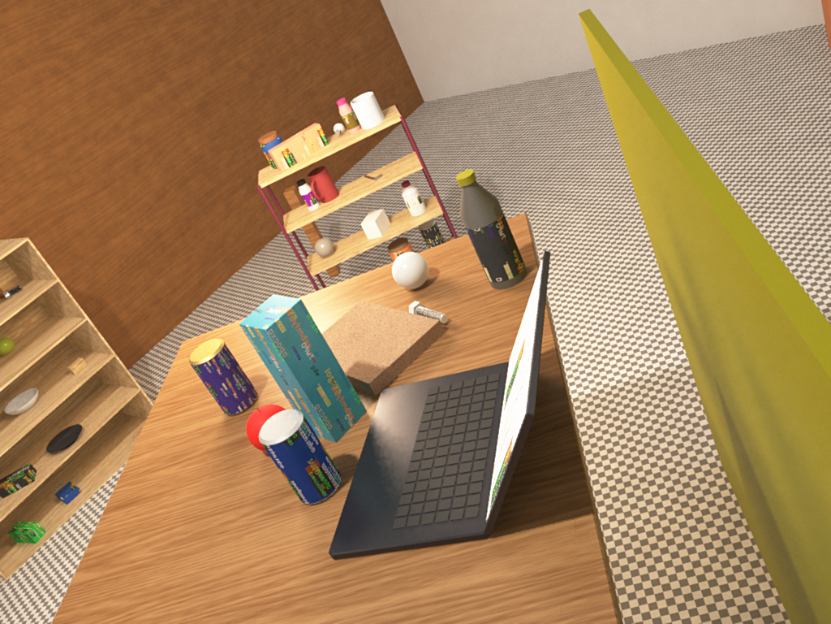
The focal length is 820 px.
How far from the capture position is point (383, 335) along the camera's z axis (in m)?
1.363

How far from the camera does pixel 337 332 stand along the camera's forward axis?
143.6 centimetres

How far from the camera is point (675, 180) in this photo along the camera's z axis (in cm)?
90.6

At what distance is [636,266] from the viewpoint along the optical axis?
2.719 metres

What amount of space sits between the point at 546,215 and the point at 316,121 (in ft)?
5.918

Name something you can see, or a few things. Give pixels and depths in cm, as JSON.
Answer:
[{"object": "ball", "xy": [410, 270], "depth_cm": 146.4}, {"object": "bolt", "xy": [427, 312], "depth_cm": 137.9}]

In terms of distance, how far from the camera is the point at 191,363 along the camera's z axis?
1.356m

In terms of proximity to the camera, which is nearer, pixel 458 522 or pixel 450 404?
pixel 458 522

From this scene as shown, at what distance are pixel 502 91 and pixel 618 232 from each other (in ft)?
6.862

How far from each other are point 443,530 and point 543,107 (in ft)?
11.888

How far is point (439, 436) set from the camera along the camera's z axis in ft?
3.631

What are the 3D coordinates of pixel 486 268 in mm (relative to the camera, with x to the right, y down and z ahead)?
(118, -72, 1366)

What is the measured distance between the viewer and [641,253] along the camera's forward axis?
2770mm

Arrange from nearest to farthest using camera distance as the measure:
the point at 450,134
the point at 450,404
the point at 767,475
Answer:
the point at 767,475 < the point at 450,404 < the point at 450,134

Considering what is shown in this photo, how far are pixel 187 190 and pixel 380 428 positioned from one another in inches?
120.51

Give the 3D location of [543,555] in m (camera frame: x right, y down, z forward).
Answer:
(0.138, 0.263, 0.887)

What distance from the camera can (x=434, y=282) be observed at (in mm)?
1496

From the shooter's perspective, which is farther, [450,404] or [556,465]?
[450,404]
